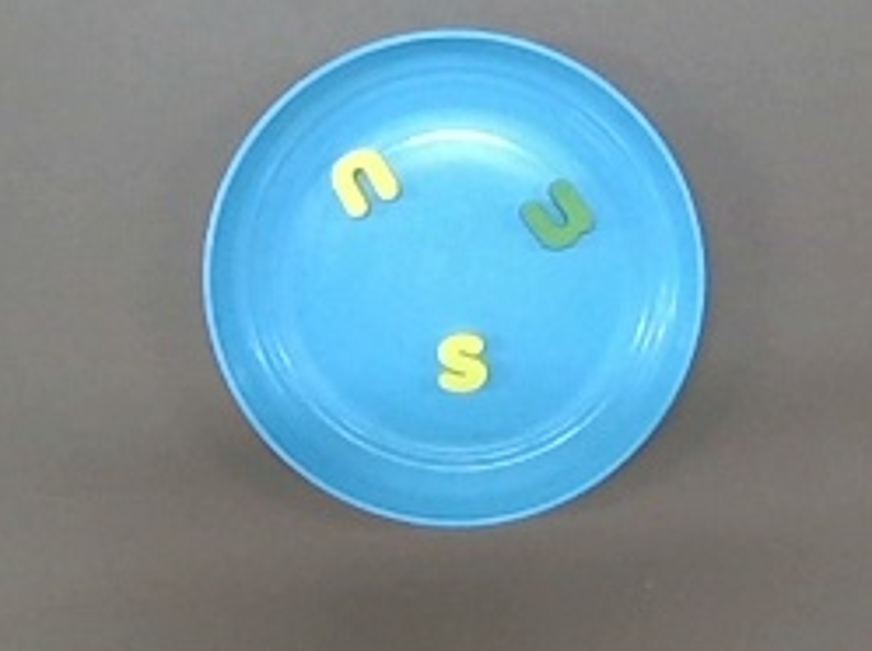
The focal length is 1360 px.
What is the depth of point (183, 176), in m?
0.550
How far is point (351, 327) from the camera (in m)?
0.553
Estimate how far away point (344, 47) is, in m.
0.544
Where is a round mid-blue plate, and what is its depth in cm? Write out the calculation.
Position in the image: (450, 236)
Edge pixels: (278, 103), (630, 454)
Size in pixels = √((630 − 278)² + (454 − 103)²) = 497 px
Real size ≈ 19.6 cm
Depth = focal length × real size ÷ size in pixels = 1360 × 19.6 ÷ 497 = 53.6 cm
